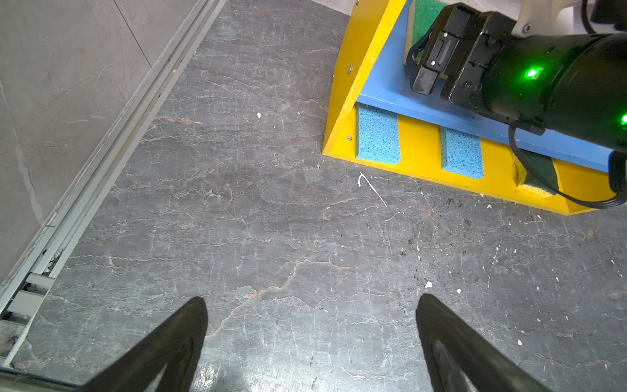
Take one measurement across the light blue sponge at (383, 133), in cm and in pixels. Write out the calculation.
Actual span ≈ 7.7 cm
Endpoints: (356, 133), (398, 134)
Apparent span = √((398 − 356)² + (134 − 133)²) = 42 px
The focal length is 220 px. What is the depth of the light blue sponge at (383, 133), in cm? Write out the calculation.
Distance = focal length × actual span / apparent span = 220 × 7.7 / 42 = 40.3 cm
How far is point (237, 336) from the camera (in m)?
0.273
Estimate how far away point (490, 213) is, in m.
0.405
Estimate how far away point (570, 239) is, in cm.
42.0
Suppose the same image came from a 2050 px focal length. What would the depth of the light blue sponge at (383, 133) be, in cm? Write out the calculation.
Distance = focal length × actual span / apparent span = 2050 × 7.7 / 42 = 375.8 cm
